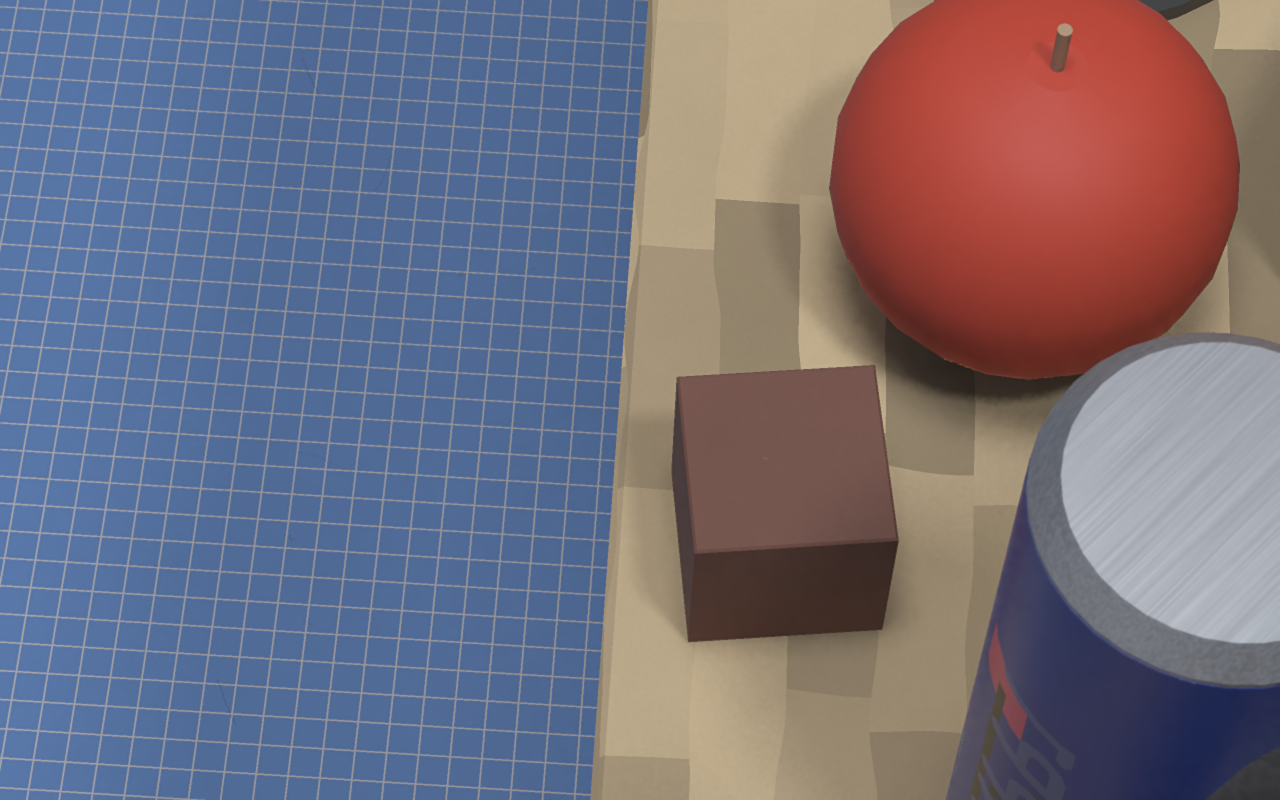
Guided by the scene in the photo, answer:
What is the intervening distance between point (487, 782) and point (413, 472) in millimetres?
161

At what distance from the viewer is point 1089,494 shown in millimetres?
436

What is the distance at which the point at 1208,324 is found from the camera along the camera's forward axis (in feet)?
1.99

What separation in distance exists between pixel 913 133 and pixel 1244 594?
150 millimetres

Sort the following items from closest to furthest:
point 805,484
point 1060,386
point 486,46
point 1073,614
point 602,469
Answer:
1. point 1073,614
2. point 805,484
3. point 1060,386
4. point 602,469
5. point 486,46

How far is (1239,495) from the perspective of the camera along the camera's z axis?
0.44m

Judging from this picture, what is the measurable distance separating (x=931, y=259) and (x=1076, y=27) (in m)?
0.05

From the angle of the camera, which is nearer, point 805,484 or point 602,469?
point 805,484

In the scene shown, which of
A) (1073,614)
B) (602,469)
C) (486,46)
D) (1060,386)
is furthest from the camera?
(486,46)

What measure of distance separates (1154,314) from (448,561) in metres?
0.98

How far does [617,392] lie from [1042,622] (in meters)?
1.13

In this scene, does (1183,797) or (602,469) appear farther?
(602,469)

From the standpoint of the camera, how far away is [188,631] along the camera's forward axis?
1507 mm

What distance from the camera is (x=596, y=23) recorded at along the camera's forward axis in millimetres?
1683

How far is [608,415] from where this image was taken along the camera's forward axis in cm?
156.8

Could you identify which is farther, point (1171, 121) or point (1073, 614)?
point (1171, 121)

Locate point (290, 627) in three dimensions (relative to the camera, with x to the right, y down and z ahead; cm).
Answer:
(-15.8, 10.3, 150.9)

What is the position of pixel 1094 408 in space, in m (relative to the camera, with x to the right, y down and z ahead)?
(0.060, 0.001, 0.443)

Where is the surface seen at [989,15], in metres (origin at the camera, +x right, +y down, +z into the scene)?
(0.059, -0.065, 0.564)

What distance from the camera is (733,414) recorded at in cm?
55.7

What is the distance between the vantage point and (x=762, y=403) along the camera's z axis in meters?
0.56

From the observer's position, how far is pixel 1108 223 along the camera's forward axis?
0.55m

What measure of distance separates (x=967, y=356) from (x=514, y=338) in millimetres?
1021
